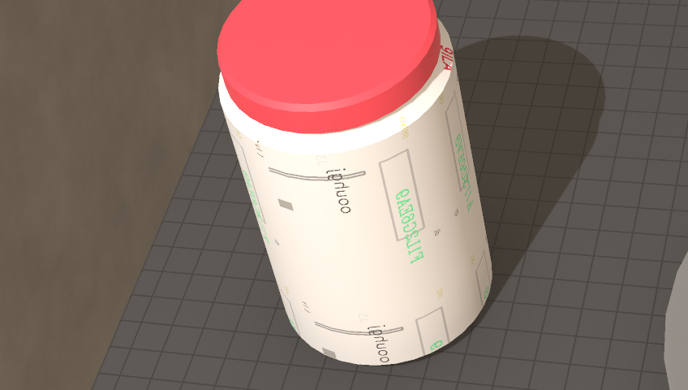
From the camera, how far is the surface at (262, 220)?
719 mm

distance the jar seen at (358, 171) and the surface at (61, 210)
328 mm

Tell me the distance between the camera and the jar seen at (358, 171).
668 mm

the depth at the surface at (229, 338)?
782 mm

